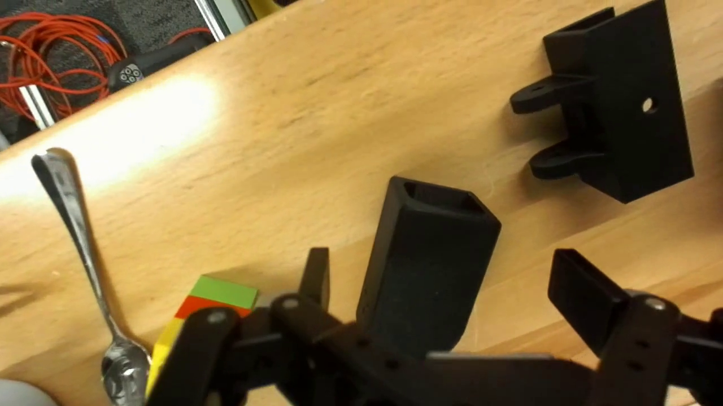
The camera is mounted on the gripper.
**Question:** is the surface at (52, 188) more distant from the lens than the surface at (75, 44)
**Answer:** No

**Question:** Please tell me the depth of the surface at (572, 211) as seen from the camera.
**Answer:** Approximately 0.219 meters

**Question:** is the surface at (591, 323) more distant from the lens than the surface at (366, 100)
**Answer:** No

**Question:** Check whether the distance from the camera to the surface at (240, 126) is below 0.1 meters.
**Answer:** No

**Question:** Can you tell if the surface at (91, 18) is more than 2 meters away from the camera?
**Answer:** No

